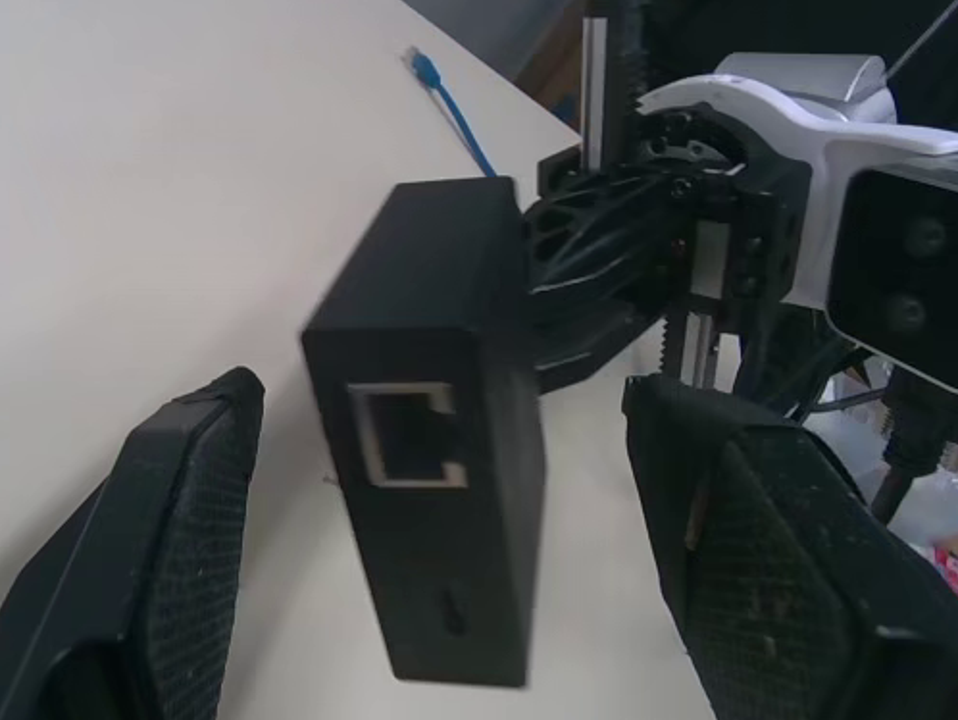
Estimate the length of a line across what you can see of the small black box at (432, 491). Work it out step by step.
Actual span ≈ 7.2 cm
Opposite edges: (402, 186), (452, 680)
Apparent span = √((452 − 402)² + (680 − 186)²) = 497 px
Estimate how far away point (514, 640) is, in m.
0.096
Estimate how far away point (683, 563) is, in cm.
8.4
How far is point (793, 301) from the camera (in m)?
0.179
